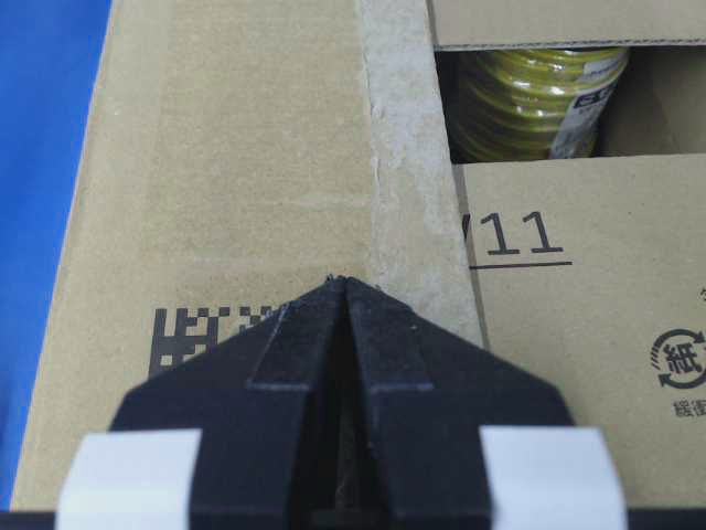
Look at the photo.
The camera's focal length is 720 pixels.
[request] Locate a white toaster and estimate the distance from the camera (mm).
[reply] Not in this picture
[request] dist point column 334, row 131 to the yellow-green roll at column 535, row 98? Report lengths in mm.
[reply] Roughly 87 mm
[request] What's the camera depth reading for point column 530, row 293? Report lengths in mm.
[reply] Roughly 152 mm
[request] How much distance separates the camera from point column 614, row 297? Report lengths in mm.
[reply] Roughly 152 mm
